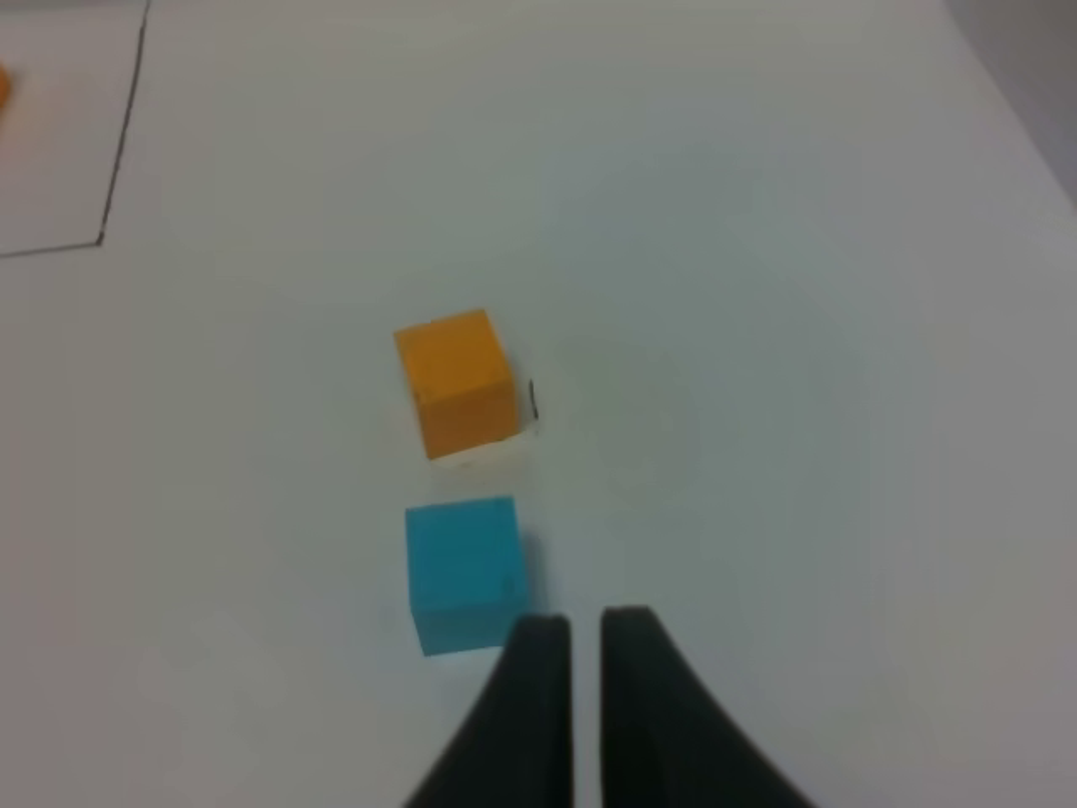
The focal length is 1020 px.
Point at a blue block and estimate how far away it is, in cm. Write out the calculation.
Location: (468, 596)
Edge pixels: (457, 504), (476, 647)
Span in pixels = sqrt((476 - 457)^2 + (647 - 504)^2) = 144 px
Physical span: about 5.2 cm
Depth = focal length * physical span / span in pixels = 1020 * 5.2 / 144 = 36.8 cm
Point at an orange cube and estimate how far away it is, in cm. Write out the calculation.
Location: (455, 361)
Edge pixels: (443, 320), (477, 445)
Span in pixels = sqrt((477 - 443)^2 + (445 - 320)^2) = 130 px
Physical span: about 5.3 cm
Depth = focal length * physical span / span in pixels = 1020 * 5.3 / 130 = 41.6 cm
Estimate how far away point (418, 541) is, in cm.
35.9
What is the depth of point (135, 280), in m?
0.49
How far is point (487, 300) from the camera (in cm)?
48.0
